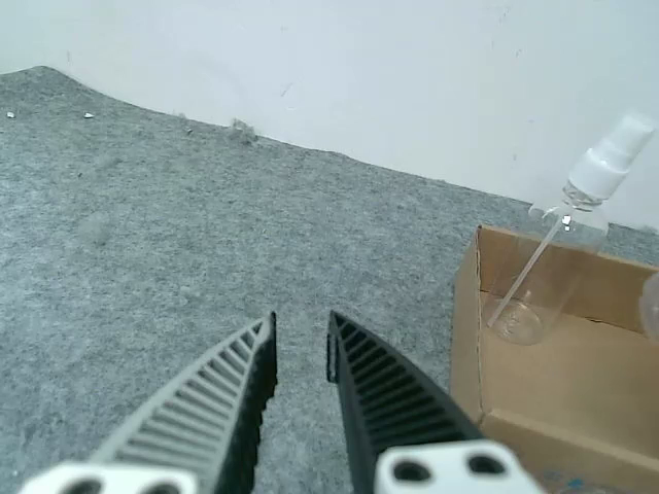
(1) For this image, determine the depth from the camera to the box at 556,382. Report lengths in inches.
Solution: Roughly 10.9 inches.
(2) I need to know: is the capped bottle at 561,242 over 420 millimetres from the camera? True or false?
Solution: False.
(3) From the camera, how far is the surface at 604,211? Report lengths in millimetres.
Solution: Roughly 449 millimetres.
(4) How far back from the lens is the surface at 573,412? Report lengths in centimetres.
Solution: Roughly 26.2 centimetres.
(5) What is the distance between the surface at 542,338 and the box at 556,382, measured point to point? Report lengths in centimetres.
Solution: Roughly 3.3 centimetres.
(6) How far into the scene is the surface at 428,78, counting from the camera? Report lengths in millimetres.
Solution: Roughly 414 millimetres.
